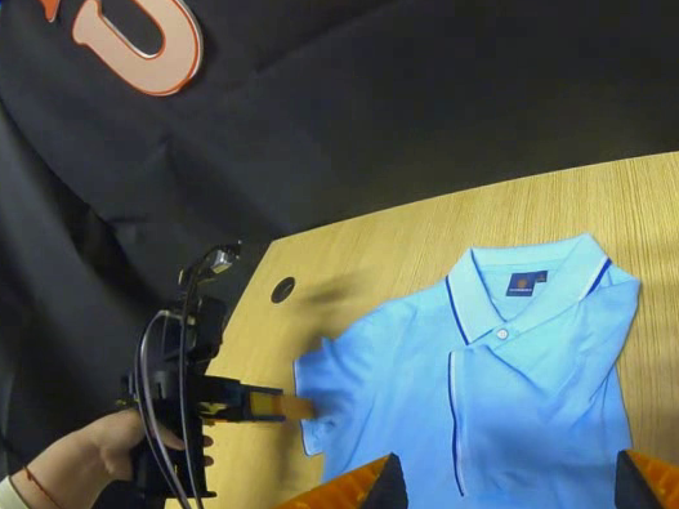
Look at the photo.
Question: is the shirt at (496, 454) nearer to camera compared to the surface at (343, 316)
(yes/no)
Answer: Yes.

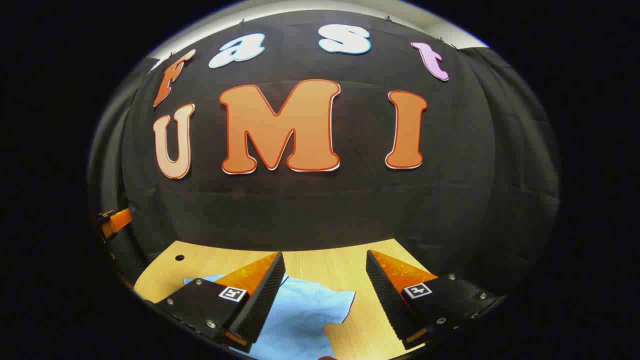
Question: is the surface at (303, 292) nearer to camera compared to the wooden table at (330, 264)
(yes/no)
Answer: Yes.

